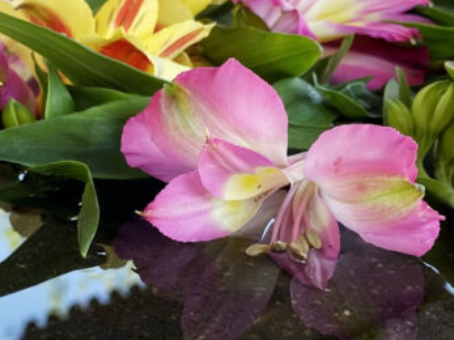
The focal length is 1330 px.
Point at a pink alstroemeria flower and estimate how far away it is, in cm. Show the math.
Position in the image: (267, 179)
Edges: (123, 128), (436, 228)
Size in pixels = √((436 - 123)² + (228 - 128)²) = 329 px
Real size ≈ 6.9 cm
Depth = focal length · real size / size in pixels = 1330 · 6.9 / 329 = 27.9 cm
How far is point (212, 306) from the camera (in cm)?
27.7
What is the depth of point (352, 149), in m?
0.268
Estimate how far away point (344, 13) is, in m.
0.347
